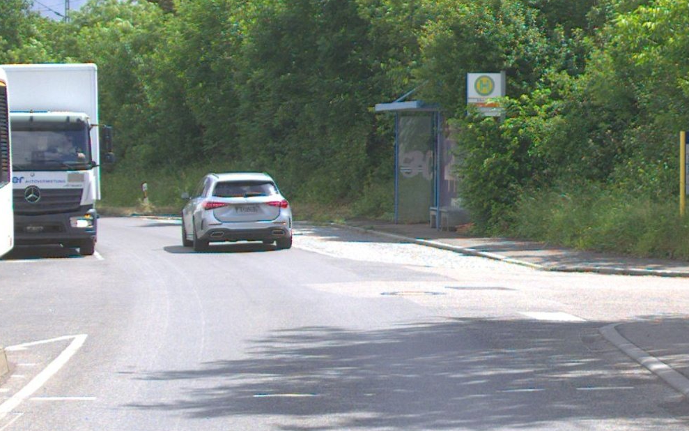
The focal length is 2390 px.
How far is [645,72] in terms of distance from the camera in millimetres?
46764

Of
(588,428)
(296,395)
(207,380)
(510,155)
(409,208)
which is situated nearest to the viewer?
(588,428)

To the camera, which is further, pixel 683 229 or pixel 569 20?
pixel 569 20

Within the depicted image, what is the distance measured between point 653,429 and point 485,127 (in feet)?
120

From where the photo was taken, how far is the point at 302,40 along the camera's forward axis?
68.5m

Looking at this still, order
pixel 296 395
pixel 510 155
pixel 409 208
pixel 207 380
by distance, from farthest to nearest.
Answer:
pixel 409 208 > pixel 510 155 > pixel 207 380 > pixel 296 395

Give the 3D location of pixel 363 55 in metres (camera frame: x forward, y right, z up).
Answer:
(66.21, 0.52, 4.41)

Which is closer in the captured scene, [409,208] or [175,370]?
[175,370]

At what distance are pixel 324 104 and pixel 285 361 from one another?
5136 centimetres

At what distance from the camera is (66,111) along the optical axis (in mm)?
45050

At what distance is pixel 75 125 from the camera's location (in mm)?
43584

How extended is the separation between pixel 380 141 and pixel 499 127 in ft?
52.7

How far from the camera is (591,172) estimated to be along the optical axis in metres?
47.6

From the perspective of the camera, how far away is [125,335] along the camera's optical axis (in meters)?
22.0

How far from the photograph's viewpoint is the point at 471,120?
51.5 metres

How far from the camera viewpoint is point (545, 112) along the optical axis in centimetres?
4979

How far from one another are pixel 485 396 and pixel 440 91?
126ft

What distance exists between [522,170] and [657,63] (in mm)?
7470

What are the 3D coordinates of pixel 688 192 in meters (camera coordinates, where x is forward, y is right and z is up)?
(42.93, 6.22, 0.41)

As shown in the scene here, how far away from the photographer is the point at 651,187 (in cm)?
4560

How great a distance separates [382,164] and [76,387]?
49486 millimetres

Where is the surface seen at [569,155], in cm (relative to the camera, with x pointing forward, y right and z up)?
(4793, 453, 119)

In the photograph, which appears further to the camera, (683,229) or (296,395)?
(683,229)
